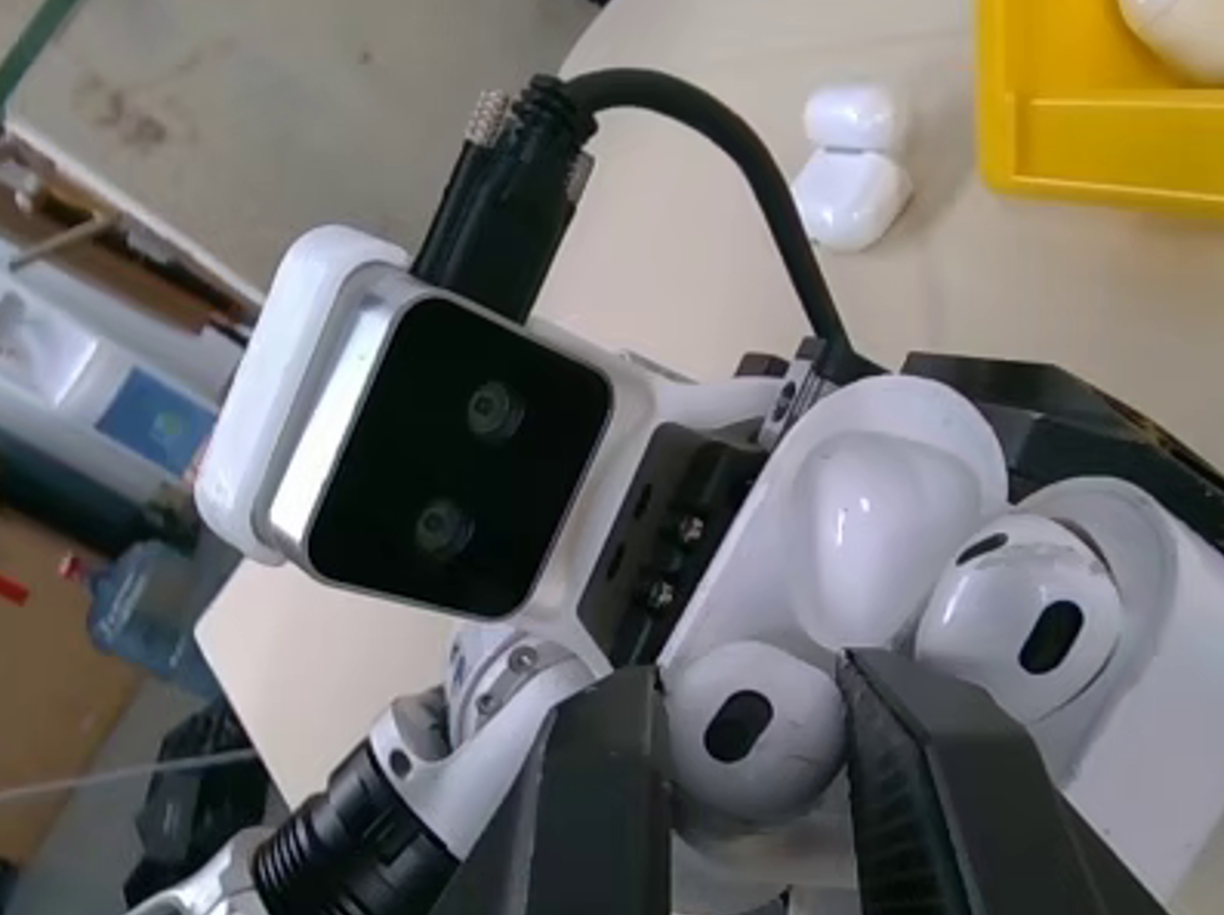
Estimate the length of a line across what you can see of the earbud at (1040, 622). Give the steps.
True size ~ 1.8 cm
Edges: (950, 567), (1105, 662)
Apparent size = sqrt((1105 - 950)**2 + (662 - 567)**2) = 182 px
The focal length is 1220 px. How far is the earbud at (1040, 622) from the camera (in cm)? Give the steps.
Depth = focal length * true size / apparent size = 1220 * 1.8 / 182 = 12.1 cm
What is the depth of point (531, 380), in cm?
17.2
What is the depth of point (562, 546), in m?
0.18
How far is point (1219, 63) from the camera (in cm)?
33.8
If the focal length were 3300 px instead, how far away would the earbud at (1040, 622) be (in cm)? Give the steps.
Depth = focal length * true size / apparent size = 3300 * 1.8 / 182 = 32.6 cm
